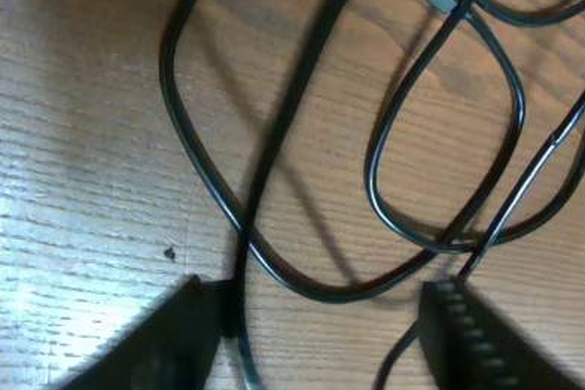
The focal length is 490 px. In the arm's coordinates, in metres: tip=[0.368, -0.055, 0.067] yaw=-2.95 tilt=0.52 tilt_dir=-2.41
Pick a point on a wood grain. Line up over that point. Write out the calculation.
Wood grain: pixel (29, 195)
Spot straight below the gripper: (223, 191)
Offset right in the picture ≈ -0.056 m
Offset up in the picture ≈ 0.006 m
Picture right, in the arm's axes = (cos(yaw), sin(yaw)) = (cos(-2.95), sin(-2.95)) = (-0.982, -0.190)
Picture up, in the arm's axes = (-sin(yaw), cos(yaw)) = (0.190, -0.982)
Move = offset right · picture right + offset up · picture up = -0.056 · (-0.982, -0.190) + 0.006 · (0.190, -0.982) = (0.056, 0.005) m
Target = tip + move = (0.368, -0.055) + (0.056, 0.005) = (0.424, -0.050) m
Length of the move = √(0.056² + 0.005²) = 0.056 m
Lined up before moving (within 0.02 m)? 0.056 ≥ 0.02, so no
